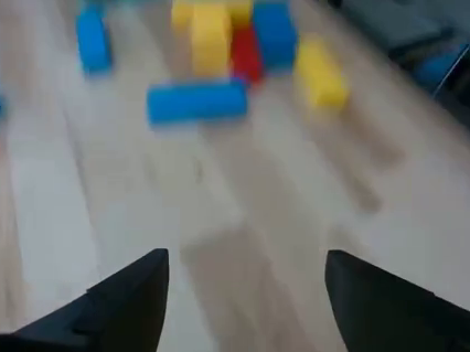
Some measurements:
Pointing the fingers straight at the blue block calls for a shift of 0.02 metres to the left and 0.04 metres up.
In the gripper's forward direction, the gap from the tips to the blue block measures 0.18 metres.
